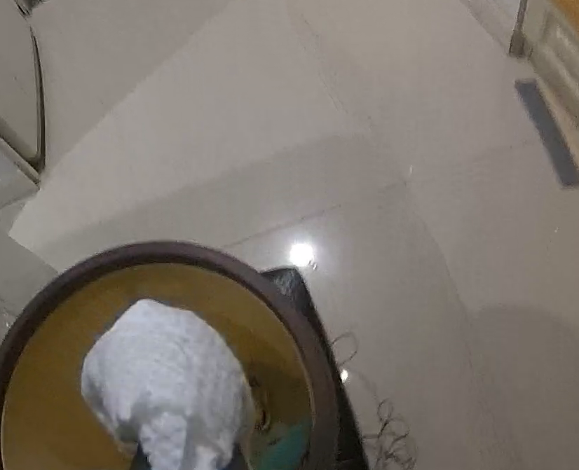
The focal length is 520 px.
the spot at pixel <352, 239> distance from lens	36in
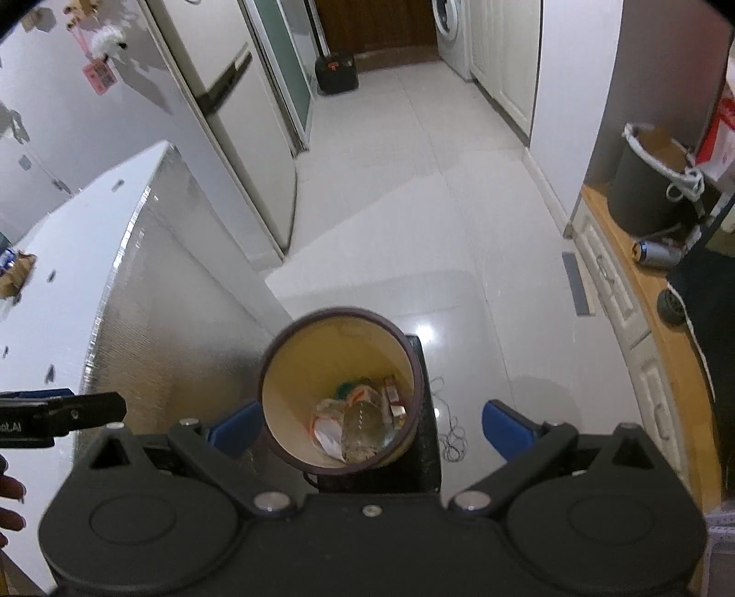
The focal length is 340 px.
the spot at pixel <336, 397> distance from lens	27in
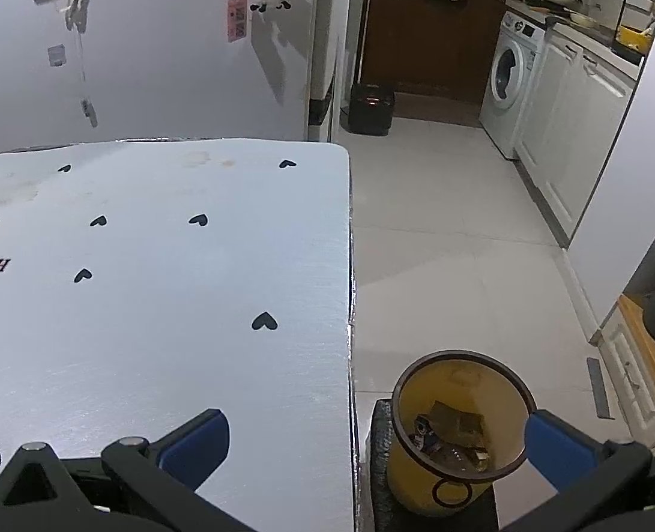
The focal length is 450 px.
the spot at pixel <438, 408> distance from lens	33in
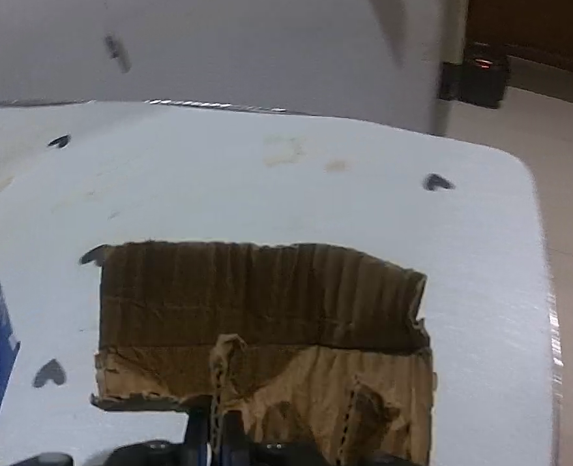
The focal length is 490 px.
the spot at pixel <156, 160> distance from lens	19in
